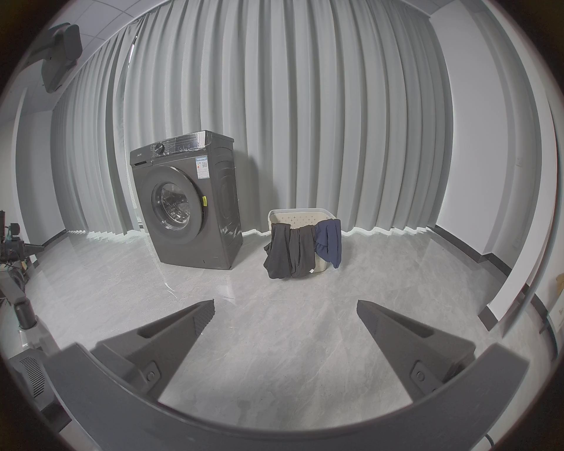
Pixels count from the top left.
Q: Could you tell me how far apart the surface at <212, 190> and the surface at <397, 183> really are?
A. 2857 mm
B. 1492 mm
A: B.
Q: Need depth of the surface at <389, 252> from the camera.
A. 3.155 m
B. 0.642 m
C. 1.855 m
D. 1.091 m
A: D.
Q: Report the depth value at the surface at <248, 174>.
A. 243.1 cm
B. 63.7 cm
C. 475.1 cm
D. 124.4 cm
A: D.
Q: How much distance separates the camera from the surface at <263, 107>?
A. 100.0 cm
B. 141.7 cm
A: A.
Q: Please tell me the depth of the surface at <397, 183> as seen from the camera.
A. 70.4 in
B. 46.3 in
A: B.
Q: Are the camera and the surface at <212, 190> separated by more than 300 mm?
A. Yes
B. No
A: A.
